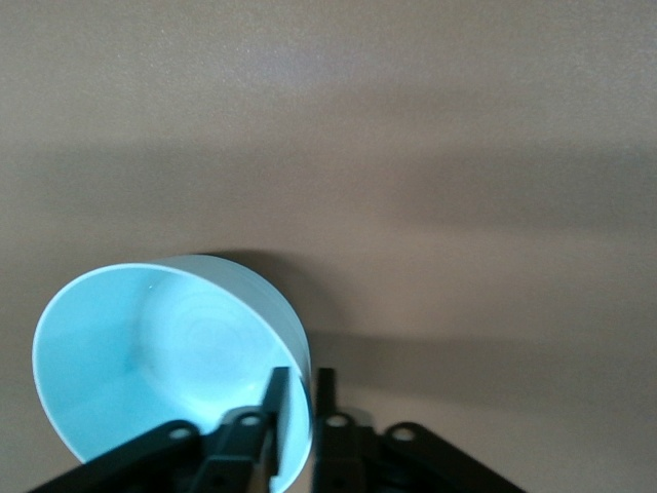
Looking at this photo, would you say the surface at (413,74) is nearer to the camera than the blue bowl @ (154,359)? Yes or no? Yes.
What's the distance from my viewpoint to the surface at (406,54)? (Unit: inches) 5.7 inches.
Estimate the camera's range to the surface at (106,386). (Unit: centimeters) 18.8 centimeters.
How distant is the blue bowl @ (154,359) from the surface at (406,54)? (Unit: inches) 7.2 inches.
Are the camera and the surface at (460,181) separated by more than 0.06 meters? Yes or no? Yes.
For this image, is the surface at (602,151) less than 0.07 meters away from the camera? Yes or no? No.
